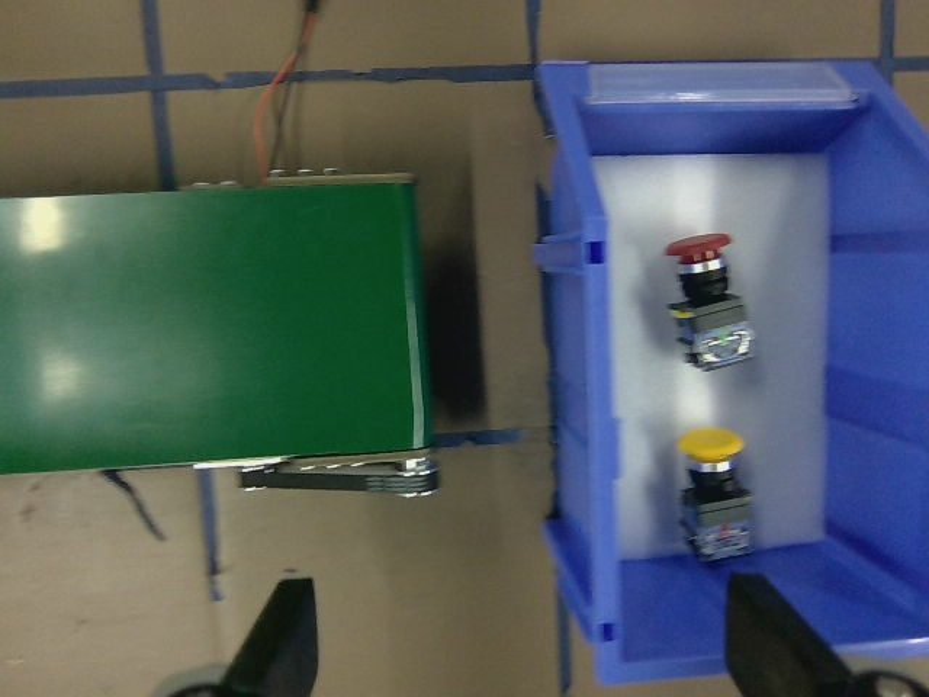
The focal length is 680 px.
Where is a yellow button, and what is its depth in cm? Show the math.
Pixel: (704, 443)
Edges: (678, 445), (743, 445)
Size in pixels = 743 − 678 = 65 px
Actual size ≈ 3.9 cm
Distance from the camera = focal length × actual size ÷ size in pixels = 680 × 3.9 ÷ 65 = 40.8 cm
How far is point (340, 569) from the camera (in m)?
0.47
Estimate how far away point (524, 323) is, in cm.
45.6
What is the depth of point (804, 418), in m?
0.44
